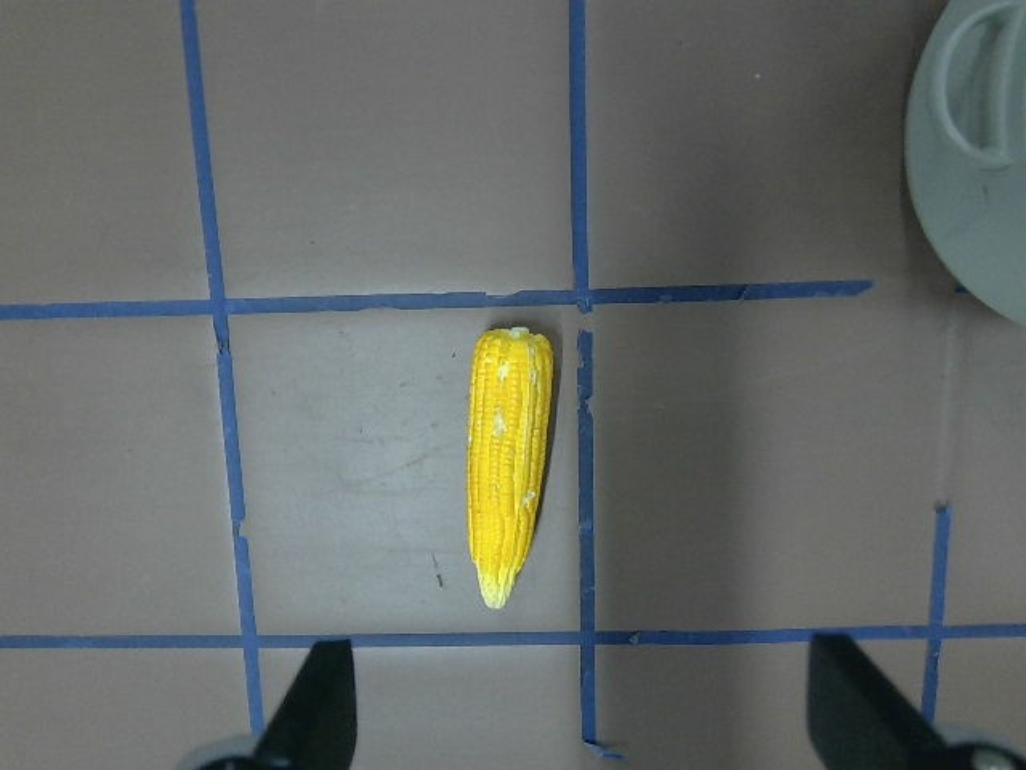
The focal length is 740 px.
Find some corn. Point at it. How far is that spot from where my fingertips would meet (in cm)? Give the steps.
Where the fingertips would meet: at (574, 655), depth ≈ 16.0 cm
Corn: at (510, 369), depth ≈ 43.8 cm
Forward = object depth - fingertip depth = 43.8 - 16.0 = 27.8 cm
Right of the fingertips ≈ -1.6 cm
Down from the fingertips ≈ -6.8 cm
Straight-line distance = sqrt(forward^2 + right^2 + down^2) = sqrt(27.8^2 + (-1.6)^2 + (-6.8)^2) = 28.7 cm
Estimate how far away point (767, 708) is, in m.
0.522
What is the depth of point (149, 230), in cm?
47.7
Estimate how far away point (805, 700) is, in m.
0.520
